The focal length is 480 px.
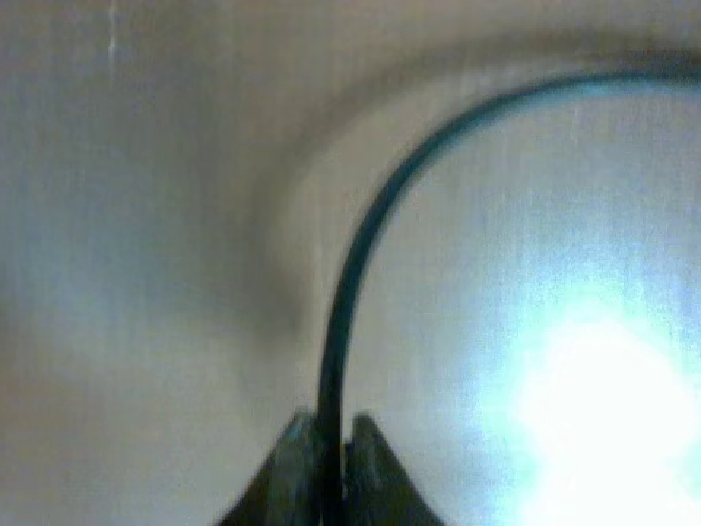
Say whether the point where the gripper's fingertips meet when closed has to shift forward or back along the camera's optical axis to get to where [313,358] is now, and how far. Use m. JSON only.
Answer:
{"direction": "forward", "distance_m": 0.031}

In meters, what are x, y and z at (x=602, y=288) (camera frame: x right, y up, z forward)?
(0.061, -0.006, 0.117)

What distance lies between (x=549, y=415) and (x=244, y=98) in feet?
0.370

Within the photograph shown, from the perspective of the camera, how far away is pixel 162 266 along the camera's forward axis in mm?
118

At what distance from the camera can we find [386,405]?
130 mm

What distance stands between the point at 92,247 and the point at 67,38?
0.157 feet

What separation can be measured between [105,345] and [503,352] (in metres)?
0.105

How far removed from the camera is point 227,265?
117 millimetres

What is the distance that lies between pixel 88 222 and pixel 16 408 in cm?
6.4

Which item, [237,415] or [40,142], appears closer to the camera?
[40,142]

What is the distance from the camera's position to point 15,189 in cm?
11.2

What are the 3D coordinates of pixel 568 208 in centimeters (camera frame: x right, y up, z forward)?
(5.0, 1.3, 11.1)

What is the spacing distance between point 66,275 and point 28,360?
0.030 metres

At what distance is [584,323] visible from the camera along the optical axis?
0.394ft

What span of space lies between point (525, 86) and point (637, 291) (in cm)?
5.7

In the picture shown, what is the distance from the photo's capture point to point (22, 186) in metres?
0.111

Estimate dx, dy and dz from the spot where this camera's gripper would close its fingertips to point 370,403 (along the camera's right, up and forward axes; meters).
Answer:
(0.008, -0.004, 0.035)

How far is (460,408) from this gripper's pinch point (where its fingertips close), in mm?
48

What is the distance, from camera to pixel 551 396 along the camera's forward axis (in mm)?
128

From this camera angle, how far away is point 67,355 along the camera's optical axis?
12.7 cm

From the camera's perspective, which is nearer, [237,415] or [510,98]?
[510,98]

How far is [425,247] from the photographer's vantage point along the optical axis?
11.5 cm

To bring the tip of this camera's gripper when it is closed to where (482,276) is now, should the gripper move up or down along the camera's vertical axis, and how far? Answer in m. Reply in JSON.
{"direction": "up", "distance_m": 0.031}

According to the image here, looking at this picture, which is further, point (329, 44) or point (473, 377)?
point (473, 377)

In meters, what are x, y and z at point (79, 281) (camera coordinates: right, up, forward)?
(-0.070, -0.005, 0.119)
